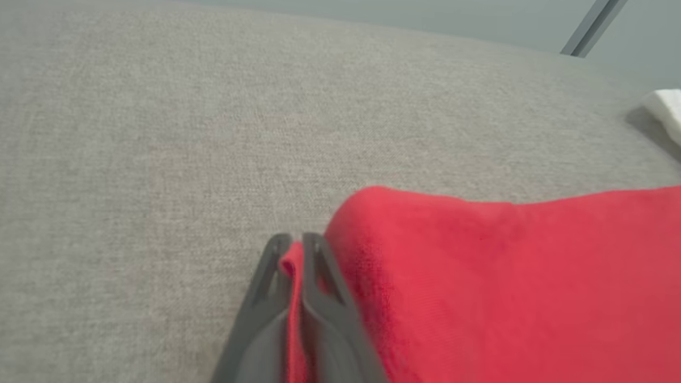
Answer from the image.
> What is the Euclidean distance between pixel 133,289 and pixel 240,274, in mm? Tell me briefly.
The estimated distance from pixel 240,274 to pixel 133,289 is 28 millimetres.
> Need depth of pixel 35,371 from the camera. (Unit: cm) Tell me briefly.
Relative to the camera, pixel 35,371 sits at a depth of 7.6 centimetres.
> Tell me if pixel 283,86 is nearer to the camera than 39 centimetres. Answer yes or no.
Yes
